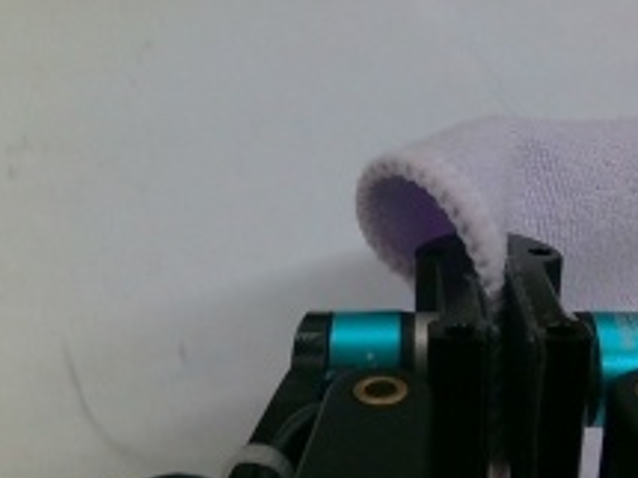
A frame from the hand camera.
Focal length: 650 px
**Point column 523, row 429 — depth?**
79 mm.

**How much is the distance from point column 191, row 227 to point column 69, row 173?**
37 mm.

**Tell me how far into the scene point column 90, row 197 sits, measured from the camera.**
179 mm.

